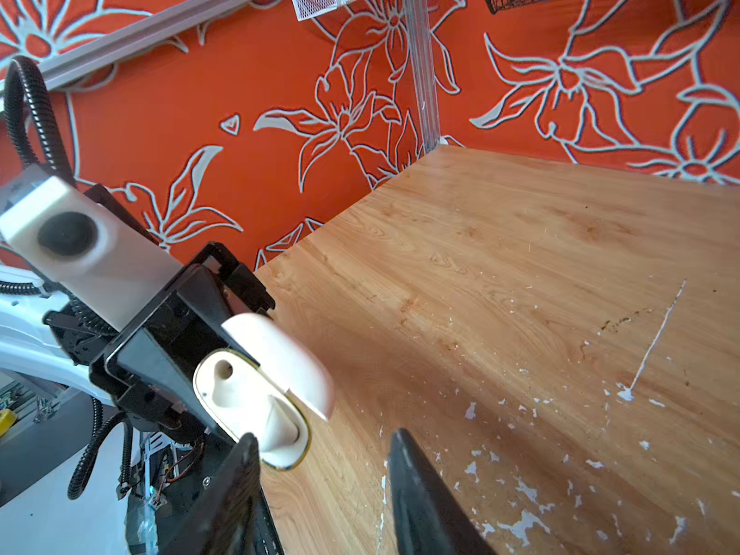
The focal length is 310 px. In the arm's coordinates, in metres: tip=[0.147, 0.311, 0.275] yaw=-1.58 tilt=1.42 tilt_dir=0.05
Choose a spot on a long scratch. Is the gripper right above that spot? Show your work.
Long scratch: at (624, 394)
Going straight down, the gripper lands: below the picture
Gap right in the picture: about 0.214 m
Gap up in the picture: about 0.125 m
Picture right, in the arm's axes = (cos(yaw), sin(yaw)) = (cos(-1.58), sin(-1.58)) = (-0.009, -1.000)
Picture up, in the arm's axes = (-sin(yaw), cos(yaw)) = (1.000, -0.009)
Move = gap right * picture right + gap up * picture up = 0.214 * (-0.009, -1.000) + 0.125 * (1.000, -0.009) = (0.123, -0.215) m
New position = tip + move = (0.147, 0.311) + (0.123, -0.215) = (0.270, 0.096) m
Length of the move = sqrt(0.123^2 + (-0.215)^2) = 0.248 m
Lined up (within 0.02 m)? 0.248 >= 0.02, so no
